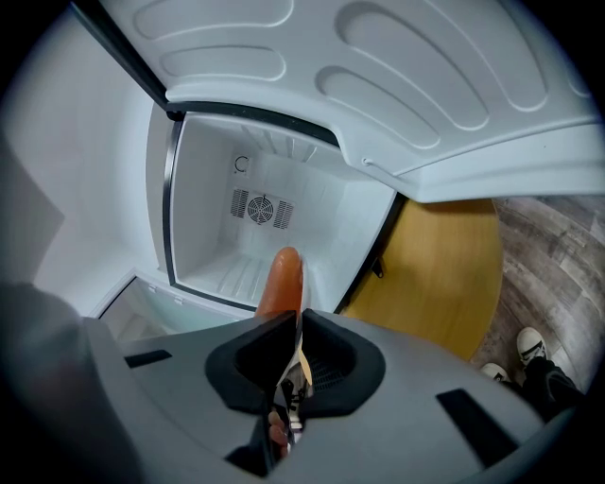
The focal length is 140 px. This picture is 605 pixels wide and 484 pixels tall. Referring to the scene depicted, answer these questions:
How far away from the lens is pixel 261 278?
0.408 metres

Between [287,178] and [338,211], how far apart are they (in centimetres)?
19.0

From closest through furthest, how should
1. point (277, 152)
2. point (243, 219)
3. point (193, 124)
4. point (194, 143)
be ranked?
1. point (193, 124)
2. point (194, 143)
3. point (277, 152)
4. point (243, 219)

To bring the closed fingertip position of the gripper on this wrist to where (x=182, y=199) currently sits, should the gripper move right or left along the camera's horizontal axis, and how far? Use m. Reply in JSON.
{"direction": "left", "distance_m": 0.237}

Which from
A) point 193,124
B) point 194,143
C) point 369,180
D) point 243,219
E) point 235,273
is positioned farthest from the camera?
point 243,219

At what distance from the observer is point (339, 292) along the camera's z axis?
33.5 cm

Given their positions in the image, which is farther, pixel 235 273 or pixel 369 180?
pixel 235 273

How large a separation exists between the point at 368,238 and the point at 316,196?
0.222 metres

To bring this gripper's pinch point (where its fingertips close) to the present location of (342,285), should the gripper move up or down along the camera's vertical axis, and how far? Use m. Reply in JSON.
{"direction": "down", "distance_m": 0.057}

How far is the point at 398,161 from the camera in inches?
5.32

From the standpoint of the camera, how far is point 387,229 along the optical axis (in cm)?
26.6

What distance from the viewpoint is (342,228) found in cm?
39.6

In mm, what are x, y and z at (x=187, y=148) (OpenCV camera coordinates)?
(-212, -169, 196)

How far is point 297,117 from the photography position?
0.431ft

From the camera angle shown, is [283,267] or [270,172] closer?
[283,267]

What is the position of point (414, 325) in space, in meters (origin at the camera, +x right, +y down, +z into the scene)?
(0.182, 0.139, 0.174)

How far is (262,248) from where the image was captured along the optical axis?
0.488m

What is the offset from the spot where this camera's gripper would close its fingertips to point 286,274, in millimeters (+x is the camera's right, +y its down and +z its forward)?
(-7, -19, 29)

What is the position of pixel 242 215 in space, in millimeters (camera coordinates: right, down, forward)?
(-192, -80, 439)

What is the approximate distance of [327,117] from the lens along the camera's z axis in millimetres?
124

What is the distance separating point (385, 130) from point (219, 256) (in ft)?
1.639

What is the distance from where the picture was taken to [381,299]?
26.3 cm

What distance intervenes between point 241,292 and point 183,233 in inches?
7.86

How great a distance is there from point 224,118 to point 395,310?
44.4 cm

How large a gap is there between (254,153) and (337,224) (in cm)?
32.7

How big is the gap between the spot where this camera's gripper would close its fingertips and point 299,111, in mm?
192
